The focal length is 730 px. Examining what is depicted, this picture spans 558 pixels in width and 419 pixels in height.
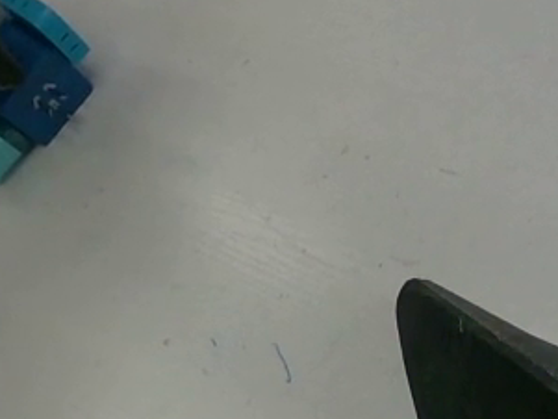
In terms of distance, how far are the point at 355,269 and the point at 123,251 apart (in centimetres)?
15.5

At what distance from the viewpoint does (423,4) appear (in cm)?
47.8

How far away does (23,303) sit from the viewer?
0.486 m

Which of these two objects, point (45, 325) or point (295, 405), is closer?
point (295, 405)

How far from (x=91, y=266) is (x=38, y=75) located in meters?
0.140

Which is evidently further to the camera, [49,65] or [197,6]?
[197,6]

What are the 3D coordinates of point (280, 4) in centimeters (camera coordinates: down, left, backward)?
(-14.3, 0.0, -51.1)

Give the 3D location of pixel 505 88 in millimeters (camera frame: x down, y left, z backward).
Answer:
(-71, -131, -441)

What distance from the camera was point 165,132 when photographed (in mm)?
502

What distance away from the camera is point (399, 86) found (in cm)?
46.1

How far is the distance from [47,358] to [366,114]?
258 millimetres

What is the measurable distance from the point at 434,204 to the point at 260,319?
12.0 cm

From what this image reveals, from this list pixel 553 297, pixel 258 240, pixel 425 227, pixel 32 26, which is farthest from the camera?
pixel 32 26

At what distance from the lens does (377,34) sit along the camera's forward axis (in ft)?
1.574

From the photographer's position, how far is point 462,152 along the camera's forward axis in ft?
1.424

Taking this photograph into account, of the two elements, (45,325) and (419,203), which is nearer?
(419,203)

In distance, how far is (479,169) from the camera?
0.428 metres

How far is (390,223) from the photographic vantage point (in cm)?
43.2

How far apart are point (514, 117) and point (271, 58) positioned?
0.530 ft

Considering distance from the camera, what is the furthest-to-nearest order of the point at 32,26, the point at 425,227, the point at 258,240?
the point at 32,26 > the point at 258,240 > the point at 425,227

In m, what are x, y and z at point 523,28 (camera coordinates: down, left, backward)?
(-0.108, -0.144, -0.451)

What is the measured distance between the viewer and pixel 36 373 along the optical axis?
1.521 feet

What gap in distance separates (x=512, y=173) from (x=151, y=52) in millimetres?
266
